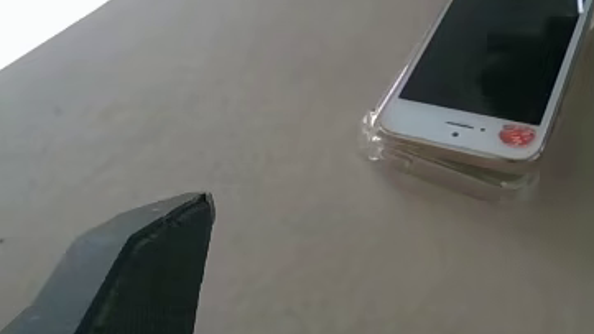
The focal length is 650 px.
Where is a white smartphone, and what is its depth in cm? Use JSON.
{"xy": [477, 92], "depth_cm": 21.7}
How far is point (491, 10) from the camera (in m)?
0.244
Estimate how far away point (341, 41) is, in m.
0.254
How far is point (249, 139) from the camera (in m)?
0.216
